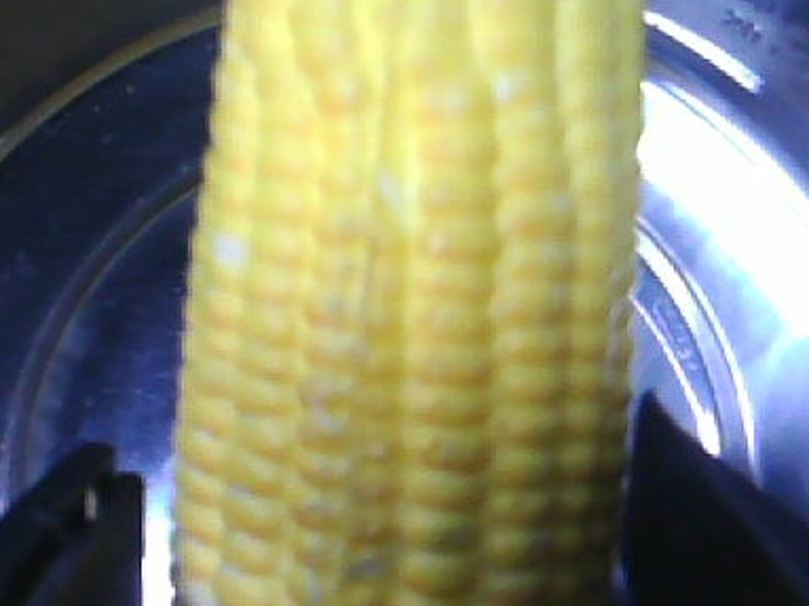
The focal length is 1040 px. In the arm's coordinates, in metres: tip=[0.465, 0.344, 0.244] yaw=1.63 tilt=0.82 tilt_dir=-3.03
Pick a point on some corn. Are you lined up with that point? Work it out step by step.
Corn: pixel (404, 372)
Going straight down, the gripper lands at: (385, 511)
Gap right in the image ≈ 0.004 m
Gap up in the image ≈ 0.006 m
Image right, in the arm's axes = (cos(yaw), sin(yaw)) = (cos(1.63), sin(1.63)) = (-0.059, 0.998)
Image up, in the arm's axes = (-sin(yaw), cos(yaw)) = (-0.998, -0.059)
Move = gap right × image right + gap up × image up = 0.004 × (-0.059, 0.998) + 0.006 × (-0.998, -0.059) = (-0.006, 0.004) m
New position = tip + move = (0.465, 0.344) + (-0.006, 0.004) = (0.459, 0.348) m
Distance to move = √((-0.006)² + 0.004²) = 0.007 m
Lined up (within 0.02 m)? 0.007 < 0.02, so yes
